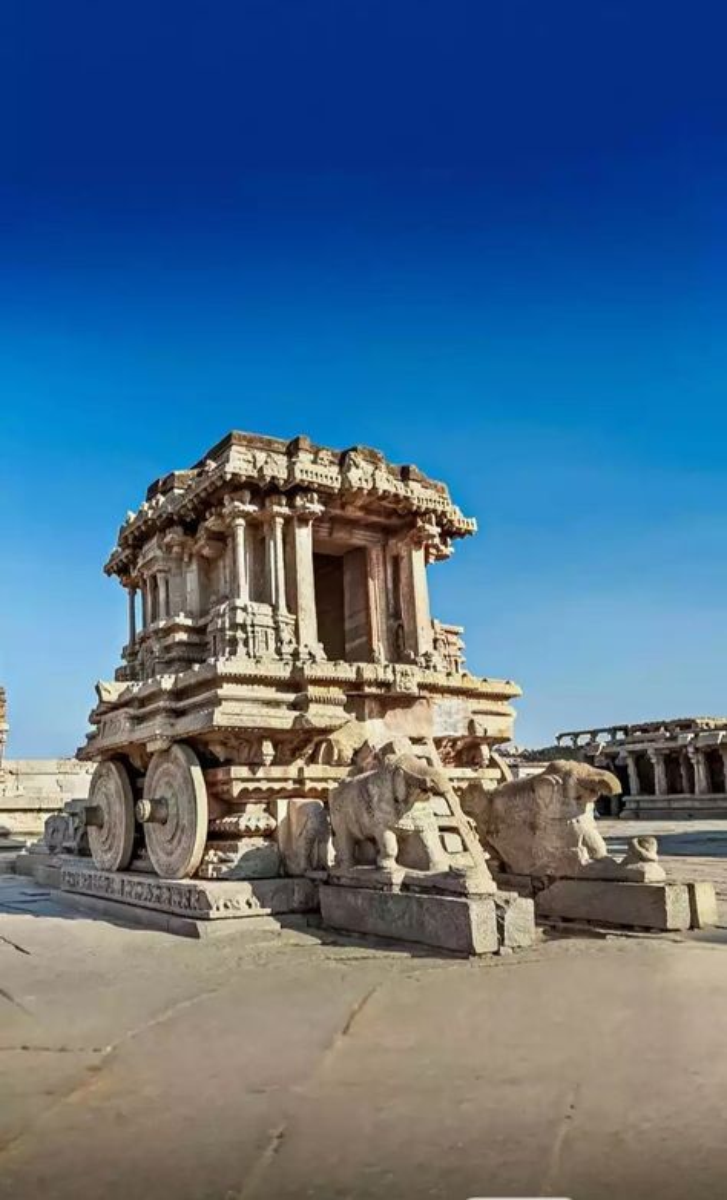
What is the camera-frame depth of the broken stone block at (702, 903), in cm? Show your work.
Edge pixels: (700, 882), (705, 929)
Real size across the line of sight ≈ 34.0 cm
Apparent size = √((705 − 700)² + (929 − 882)²) = 47 px
Focal length ≈ 950 px
Depth = focal length × real size / apparent size = 950 × 34.0 / 47 = 687.2 cm
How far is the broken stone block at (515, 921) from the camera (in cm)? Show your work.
Edge pixels: (512, 892), (519, 950)
Real size across the line of sight ≈ 37.7 cm
Apparent size = √((519 − 512)² + (950 − 892)²) = 58 px
Depth = focal length × real size / apparent size = 950 × 37.7 / 58 = 617.5 cm
